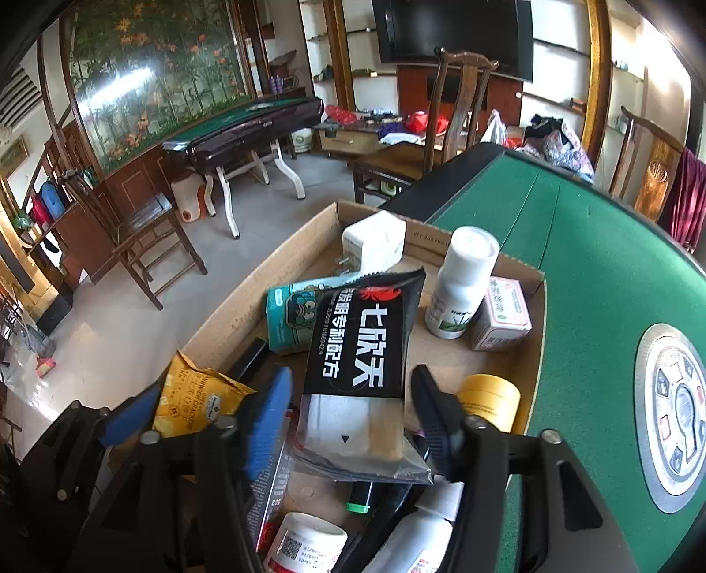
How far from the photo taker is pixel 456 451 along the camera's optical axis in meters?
0.07

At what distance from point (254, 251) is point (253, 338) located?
4.857 ft

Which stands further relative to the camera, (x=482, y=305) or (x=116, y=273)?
(x=116, y=273)

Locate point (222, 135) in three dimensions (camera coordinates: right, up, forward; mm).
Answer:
(-624, 798, 1051)

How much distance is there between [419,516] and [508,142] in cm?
195.2

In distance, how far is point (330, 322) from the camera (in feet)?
0.43

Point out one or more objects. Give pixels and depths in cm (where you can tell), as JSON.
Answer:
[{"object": "white charger", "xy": [375, 243], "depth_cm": 20.0}, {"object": "white bottle", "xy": [463, 282], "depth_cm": 13.8}, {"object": "black snack packet", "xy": [362, 352], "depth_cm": 11.8}, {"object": "wooden chair", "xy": [459, 115], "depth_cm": 75.7}, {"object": "white jar", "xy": [308, 547]}, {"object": "small white carton", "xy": [501, 318], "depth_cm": 15.1}]

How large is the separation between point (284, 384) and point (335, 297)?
0.187ft

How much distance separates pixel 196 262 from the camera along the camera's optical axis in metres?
1.43

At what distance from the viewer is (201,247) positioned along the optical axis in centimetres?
167.1

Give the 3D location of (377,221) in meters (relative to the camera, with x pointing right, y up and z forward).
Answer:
(0.021, 0.060, 0.204)

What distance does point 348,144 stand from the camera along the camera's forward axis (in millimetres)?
2143

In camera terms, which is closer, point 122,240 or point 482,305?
point 482,305

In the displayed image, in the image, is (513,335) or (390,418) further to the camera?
(513,335)

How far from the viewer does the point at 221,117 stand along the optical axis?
1.47 m

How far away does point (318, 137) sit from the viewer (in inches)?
92.43

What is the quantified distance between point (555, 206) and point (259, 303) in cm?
41.5

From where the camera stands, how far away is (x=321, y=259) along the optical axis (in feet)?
0.79
